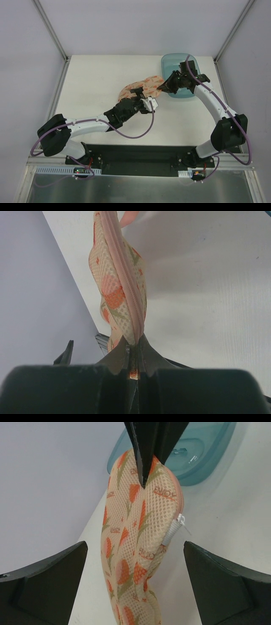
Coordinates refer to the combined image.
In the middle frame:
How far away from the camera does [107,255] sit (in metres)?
0.107

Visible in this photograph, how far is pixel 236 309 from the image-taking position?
272mm

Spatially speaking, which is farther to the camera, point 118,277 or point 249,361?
point 249,361

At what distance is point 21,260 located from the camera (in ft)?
2.157

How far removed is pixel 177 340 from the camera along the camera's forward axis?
42.0 centimetres

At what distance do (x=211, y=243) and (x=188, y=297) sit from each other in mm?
110

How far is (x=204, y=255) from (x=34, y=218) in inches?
28.64

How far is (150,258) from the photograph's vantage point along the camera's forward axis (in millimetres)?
353

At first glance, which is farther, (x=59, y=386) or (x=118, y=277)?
(x=118, y=277)

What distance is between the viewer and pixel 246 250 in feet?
0.730

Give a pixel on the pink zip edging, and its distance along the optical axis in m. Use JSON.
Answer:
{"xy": [123, 283], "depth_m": 0.104}

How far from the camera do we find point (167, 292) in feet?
1.199

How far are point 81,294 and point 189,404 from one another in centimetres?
78.8

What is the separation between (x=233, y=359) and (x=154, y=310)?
20.5cm

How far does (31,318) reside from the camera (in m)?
0.699

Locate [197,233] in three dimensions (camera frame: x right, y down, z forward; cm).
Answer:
(9.7, -12.8, 25.7)

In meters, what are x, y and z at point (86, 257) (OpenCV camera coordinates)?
(-0.169, -0.195, 0.557)

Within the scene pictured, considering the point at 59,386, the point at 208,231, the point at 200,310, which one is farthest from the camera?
the point at 200,310
